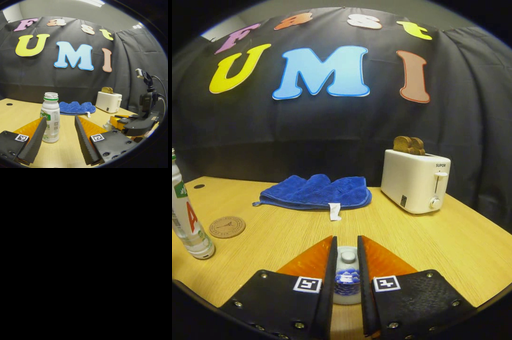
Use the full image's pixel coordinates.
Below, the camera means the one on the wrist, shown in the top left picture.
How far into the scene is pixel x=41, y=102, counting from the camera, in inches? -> Around 22.1 inches.
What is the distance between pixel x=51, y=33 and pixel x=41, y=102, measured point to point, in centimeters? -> Just about 85.0 centimeters.
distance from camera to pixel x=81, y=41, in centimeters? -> 72.1 centimeters, roughly.
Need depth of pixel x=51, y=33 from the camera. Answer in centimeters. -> I'd estimate 60.7 centimeters.
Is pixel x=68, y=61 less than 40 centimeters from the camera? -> No.
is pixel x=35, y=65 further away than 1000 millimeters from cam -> No.
